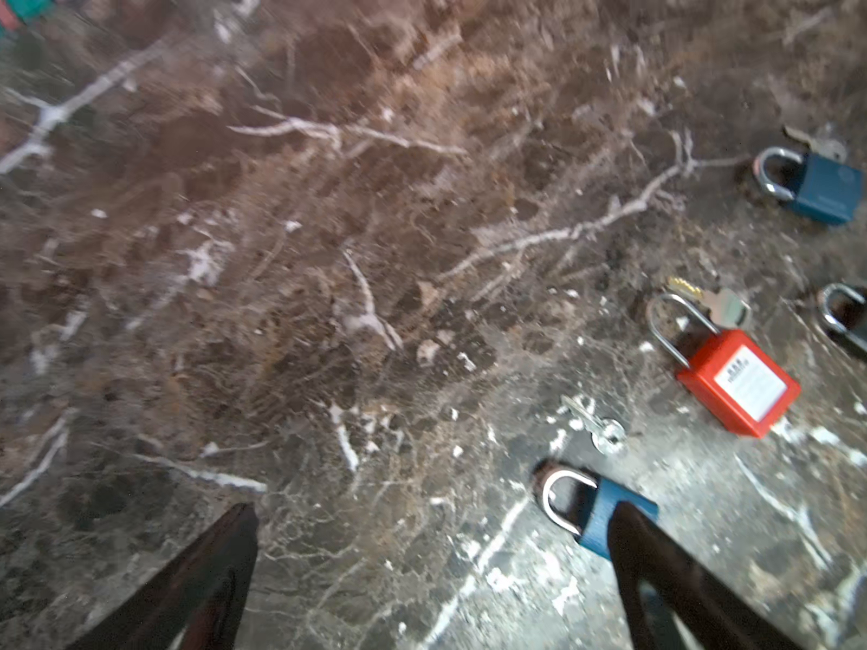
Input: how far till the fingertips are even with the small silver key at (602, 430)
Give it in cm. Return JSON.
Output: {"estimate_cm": 10.4}
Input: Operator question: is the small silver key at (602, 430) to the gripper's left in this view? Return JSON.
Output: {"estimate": false}
